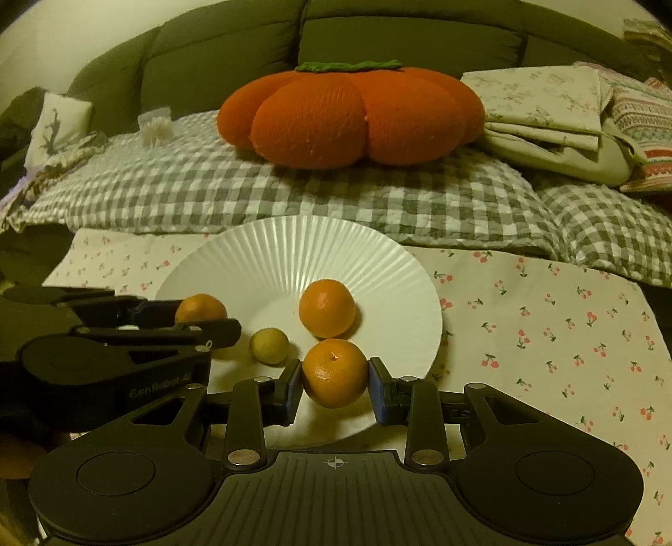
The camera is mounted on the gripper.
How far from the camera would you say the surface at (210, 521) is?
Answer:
1.5 in
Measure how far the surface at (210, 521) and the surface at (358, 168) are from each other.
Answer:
14.3 in
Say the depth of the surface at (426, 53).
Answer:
22.9 in
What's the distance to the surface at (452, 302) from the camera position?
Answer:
10.5 in
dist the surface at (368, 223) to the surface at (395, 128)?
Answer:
4.1 in
